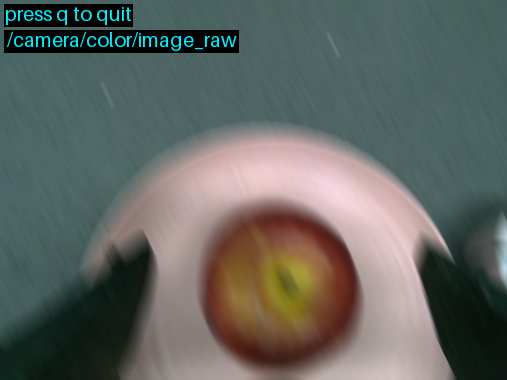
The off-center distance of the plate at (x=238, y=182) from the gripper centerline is 2cm to the left.
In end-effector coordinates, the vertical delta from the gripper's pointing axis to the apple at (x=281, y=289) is 3cm down.
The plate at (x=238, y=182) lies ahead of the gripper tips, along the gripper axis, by 12cm.
